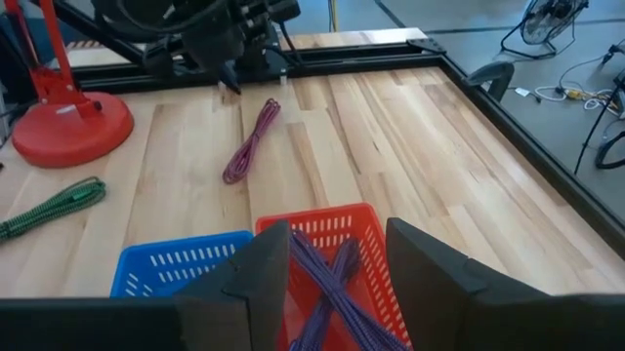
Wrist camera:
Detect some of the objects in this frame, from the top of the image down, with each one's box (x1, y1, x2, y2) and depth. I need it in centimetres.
1. black fan: [501, 0, 589, 59]; 242.6 cm
2. red lamp: [5, 0, 134, 168]; 43.3 cm
3. green rope bundle: [0, 176, 105, 241]; 37.0 cm
4. red plastic basket: [256, 203, 411, 351]; 30.3 cm
5. purple rope bundle: [290, 230, 408, 351]; 22.8 cm
6. blue plastic basket: [110, 231, 253, 297]; 28.9 cm

